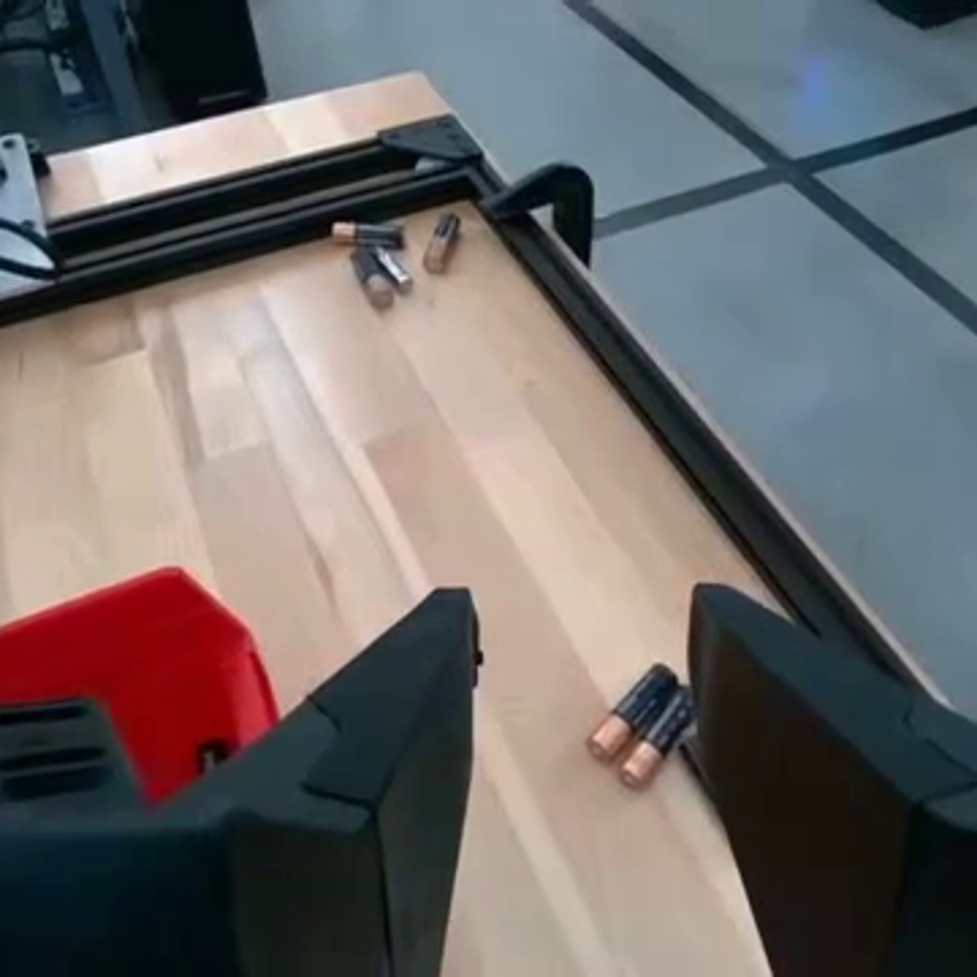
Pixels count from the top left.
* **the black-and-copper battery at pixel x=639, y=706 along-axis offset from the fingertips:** 22.2 cm
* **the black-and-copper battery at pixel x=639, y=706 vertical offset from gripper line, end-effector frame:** 16.4 cm down
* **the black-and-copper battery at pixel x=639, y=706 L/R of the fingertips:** right
